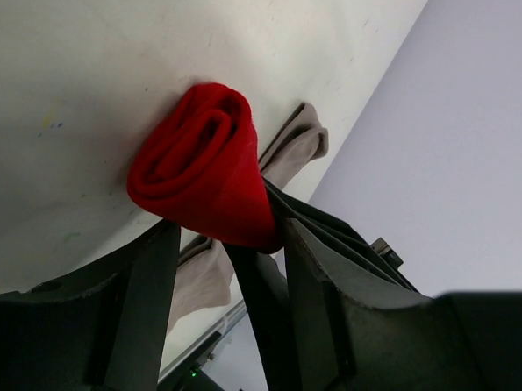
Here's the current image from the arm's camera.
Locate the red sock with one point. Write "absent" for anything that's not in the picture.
(196,165)
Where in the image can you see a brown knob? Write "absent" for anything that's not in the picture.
absent
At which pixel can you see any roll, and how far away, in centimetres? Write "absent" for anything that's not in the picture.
(297,142), 26.0 cm
